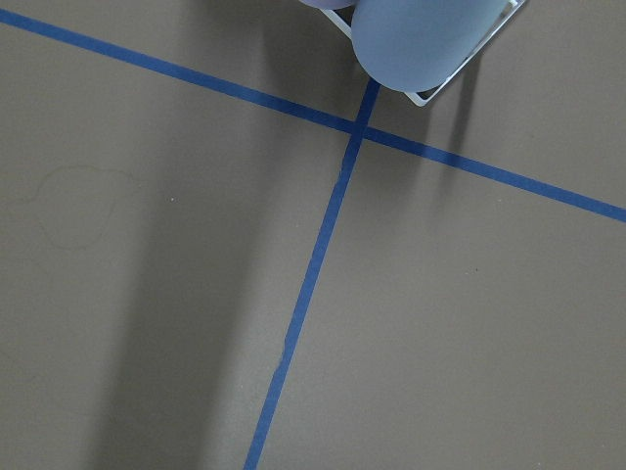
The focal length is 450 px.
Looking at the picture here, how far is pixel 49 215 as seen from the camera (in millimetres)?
361

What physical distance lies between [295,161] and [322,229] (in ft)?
0.193

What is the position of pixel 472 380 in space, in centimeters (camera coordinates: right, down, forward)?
(13.2, 12.1, 37.2)

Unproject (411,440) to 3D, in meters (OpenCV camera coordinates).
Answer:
(0.081, 0.171, 0.374)

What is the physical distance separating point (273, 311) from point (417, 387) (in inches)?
5.27

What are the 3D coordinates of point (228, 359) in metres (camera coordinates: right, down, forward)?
(-0.069, 0.103, 0.369)

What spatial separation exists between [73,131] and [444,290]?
1.061 feet

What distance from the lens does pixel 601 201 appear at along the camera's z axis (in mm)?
365

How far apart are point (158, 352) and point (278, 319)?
0.332ft

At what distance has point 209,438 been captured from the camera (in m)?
0.372

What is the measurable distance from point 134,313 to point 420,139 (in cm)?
27.0

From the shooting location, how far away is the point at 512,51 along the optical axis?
14.09 inches

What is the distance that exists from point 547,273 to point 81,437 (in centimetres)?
40.5

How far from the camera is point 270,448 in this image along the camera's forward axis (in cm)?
37.3

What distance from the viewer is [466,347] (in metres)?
0.370

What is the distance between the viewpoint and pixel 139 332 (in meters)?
0.367

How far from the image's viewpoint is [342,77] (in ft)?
1.174

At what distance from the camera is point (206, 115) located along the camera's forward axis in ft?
1.176
